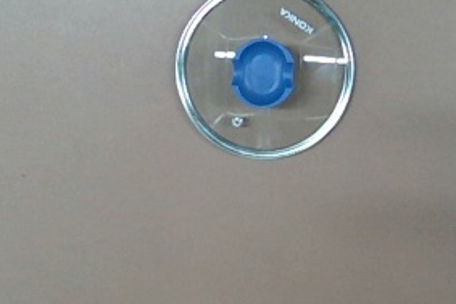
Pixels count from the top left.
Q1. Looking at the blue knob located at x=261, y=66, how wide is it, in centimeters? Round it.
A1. Approximately 5 centimeters.

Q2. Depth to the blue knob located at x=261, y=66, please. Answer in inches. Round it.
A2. Roughly 22 inches from the viewpoint.

